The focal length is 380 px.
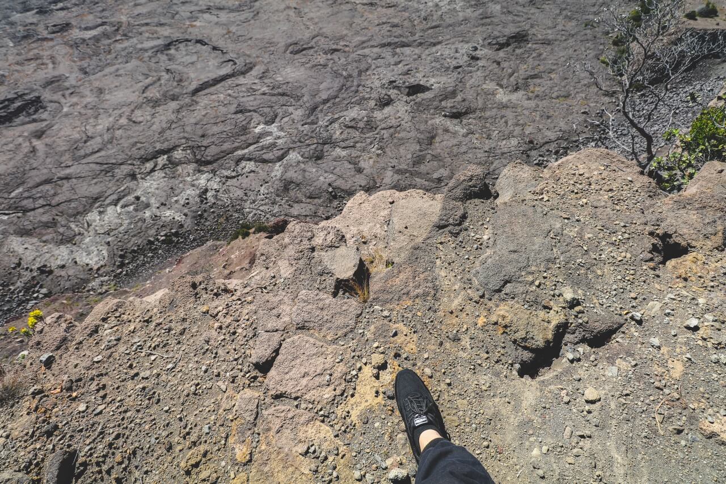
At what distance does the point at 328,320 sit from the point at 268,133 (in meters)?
4.43

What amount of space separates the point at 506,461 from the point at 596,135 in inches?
206

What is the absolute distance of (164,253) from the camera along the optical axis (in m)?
5.32

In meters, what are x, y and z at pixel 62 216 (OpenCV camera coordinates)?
(-4.52, -0.38, 5.70)

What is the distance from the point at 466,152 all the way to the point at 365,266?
3.07 m

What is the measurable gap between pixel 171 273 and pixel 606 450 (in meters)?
4.89

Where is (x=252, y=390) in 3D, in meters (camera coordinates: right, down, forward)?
(-0.82, 1.10, 2.81)

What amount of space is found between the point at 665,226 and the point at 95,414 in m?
4.67

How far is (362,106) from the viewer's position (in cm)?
667

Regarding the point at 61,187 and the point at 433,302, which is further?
the point at 61,187

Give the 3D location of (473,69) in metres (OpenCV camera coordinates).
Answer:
(2.08, -3.25, 7.13)

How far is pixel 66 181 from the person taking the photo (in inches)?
241

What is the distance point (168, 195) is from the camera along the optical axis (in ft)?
19.0

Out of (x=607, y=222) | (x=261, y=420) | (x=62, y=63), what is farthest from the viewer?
(x=62, y=63)

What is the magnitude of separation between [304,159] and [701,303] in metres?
5.01

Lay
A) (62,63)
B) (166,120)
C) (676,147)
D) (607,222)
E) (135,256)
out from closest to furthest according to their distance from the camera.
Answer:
(607,222), (676,147), (135,256), (166,120), (62,63)

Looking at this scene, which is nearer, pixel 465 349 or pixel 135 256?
pixel 465 349

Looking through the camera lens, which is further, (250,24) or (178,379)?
(250,24)

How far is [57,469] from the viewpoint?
99.3 inches

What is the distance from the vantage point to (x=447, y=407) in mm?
2617

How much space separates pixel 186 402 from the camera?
281cm

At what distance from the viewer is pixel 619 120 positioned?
5930mm

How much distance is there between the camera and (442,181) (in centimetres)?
536
